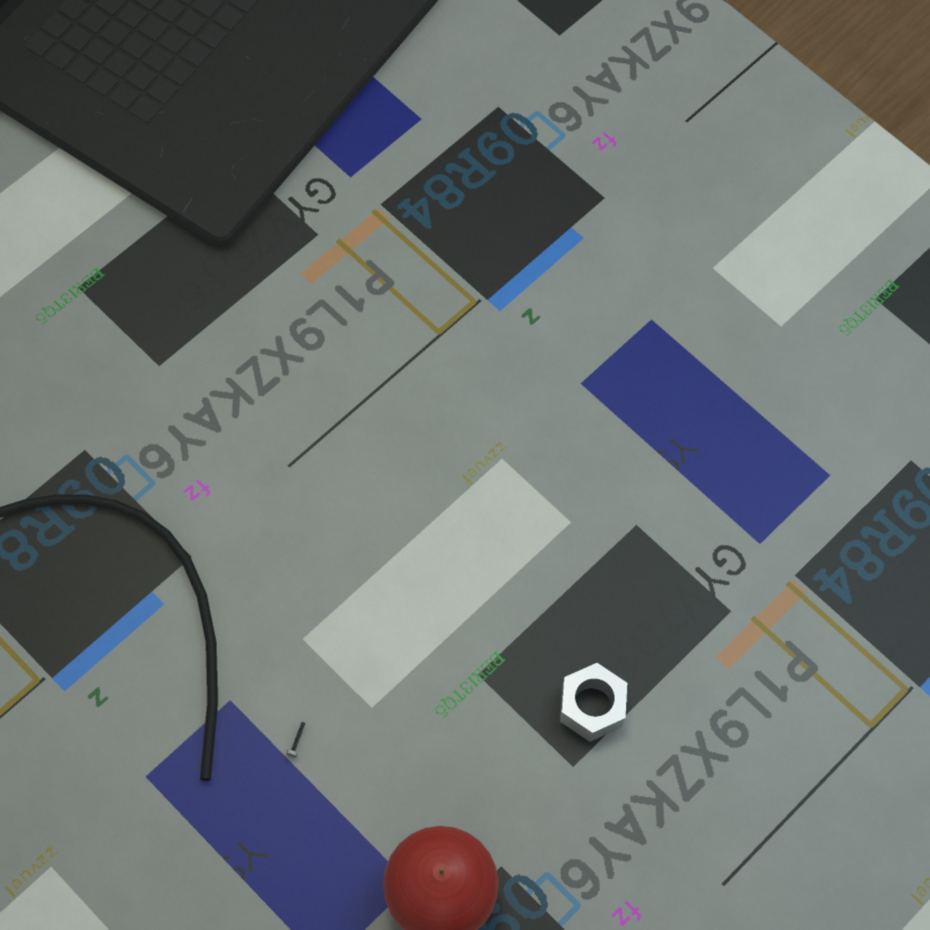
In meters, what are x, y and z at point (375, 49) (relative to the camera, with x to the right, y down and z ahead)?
(-0.064, -0.294, 1.435)

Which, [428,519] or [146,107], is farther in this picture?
[146,107]

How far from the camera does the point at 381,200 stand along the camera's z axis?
4.590ft

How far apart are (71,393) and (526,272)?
31.6 cm

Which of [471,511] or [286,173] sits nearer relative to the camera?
[471,511]

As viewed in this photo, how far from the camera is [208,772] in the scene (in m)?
1.226

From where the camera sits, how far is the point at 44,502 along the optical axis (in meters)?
1.295

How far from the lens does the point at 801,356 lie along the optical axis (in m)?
1.358

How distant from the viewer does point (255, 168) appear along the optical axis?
4.570 ft

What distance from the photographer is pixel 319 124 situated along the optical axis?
1.409 metres

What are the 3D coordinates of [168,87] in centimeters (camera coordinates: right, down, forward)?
(-20.7, -26.4, 141.7)

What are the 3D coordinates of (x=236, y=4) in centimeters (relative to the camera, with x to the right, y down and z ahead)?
(-16.3, -32.9, 144.7)

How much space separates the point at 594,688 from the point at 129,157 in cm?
48.8

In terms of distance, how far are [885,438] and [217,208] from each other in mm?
475

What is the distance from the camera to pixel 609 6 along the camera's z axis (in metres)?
1.469

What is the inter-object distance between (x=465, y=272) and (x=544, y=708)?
31.1 cm

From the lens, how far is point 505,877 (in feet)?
3.973

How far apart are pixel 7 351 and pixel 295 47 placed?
0.983 feet

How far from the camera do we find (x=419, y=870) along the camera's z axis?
115.1 centimetres

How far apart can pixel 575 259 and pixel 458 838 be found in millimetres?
425

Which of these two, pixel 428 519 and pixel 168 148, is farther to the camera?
pixel 168 148
